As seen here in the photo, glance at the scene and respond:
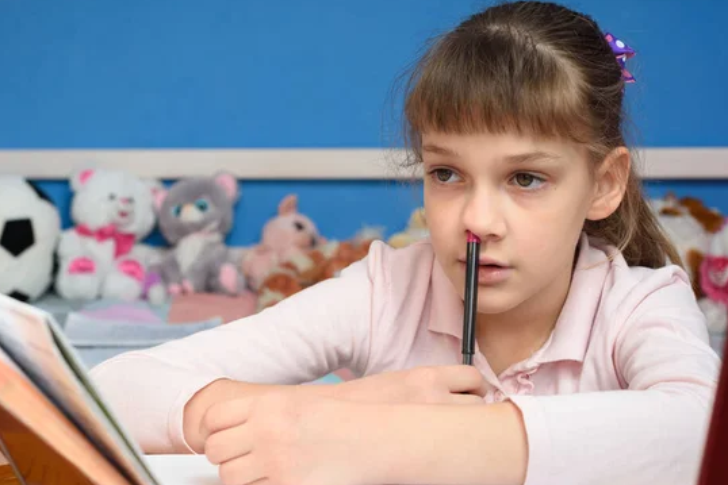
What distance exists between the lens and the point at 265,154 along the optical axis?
266 centimetres

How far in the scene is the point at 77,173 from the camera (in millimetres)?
2617

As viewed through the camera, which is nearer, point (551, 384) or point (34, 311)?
point (34, 311)

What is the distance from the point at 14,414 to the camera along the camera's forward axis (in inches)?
18.1

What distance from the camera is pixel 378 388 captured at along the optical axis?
0.79m

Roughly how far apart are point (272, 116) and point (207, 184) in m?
0.27

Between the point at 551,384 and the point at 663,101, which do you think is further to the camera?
the point at 663,101

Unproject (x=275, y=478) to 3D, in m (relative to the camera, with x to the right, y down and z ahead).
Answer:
(-0.06, 0.15, 0.66)

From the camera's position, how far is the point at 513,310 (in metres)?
1.09

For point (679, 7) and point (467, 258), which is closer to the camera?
point (467, 258)

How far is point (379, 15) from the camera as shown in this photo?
8.84 feet

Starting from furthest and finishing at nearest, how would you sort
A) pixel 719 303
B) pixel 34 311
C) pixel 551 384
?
pixel 719 303 → pixel 551 384 → pixel 34 311

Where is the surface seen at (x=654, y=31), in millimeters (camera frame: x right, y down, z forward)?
(750, -545, 2672)

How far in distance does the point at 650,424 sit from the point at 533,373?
0.32 m

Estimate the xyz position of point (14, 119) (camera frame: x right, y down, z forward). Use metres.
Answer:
(-0.93, -0.33, 2.71)

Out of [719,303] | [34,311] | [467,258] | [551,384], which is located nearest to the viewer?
[34,311]

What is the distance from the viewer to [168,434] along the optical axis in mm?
846

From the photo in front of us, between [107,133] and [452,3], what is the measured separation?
0.97 metres

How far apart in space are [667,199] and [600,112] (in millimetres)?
1627

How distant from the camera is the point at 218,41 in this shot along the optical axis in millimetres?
2706

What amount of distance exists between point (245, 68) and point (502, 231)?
6.21 feet

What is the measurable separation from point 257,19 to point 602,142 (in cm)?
182

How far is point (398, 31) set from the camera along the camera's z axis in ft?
8.85
